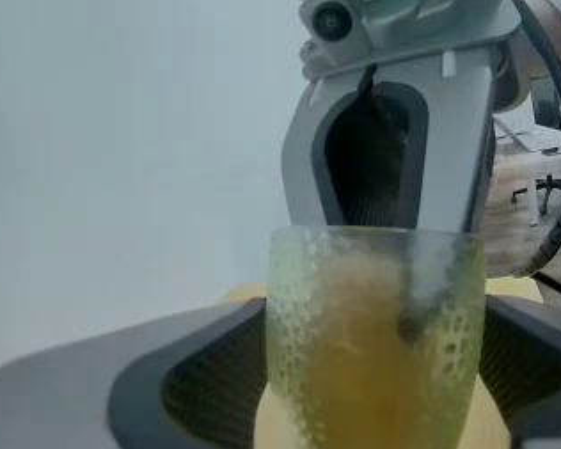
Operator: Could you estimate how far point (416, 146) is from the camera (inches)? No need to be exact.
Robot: The depth is 3 in.
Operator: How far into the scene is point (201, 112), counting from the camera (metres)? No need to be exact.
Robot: The depth is 0.63 m.
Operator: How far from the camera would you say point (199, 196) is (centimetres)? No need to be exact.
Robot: About 63 cm.
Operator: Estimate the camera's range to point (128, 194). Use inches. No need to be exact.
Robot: Roughly 20 in from the viewpoint.
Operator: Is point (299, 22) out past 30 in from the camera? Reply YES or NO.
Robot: YES
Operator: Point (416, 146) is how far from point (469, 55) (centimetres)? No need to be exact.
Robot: Close to 4 cm.
